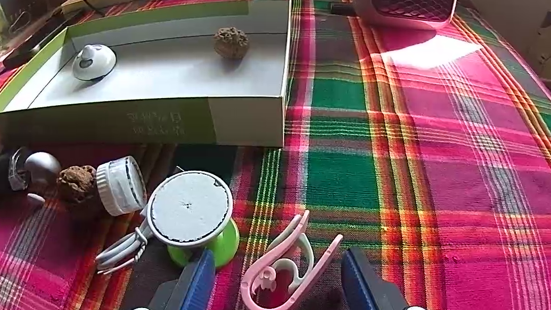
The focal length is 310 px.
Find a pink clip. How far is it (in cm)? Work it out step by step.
Position in the image: (261, 276)
Edge pixels: (265, 253), (310, 286)
Apparent span = √((310 - 265)² + (286 - 253)²) = 56 px
Actual span ≈ 2.1 cm
Distance = focal length × actual span / apparent span = 310 × 2.1 / 56 = 11.6 cm
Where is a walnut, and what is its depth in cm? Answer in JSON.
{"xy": [230, 39], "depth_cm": 21.8}
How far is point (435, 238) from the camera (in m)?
0.135
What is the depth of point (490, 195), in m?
0.149
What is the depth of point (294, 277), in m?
0.115
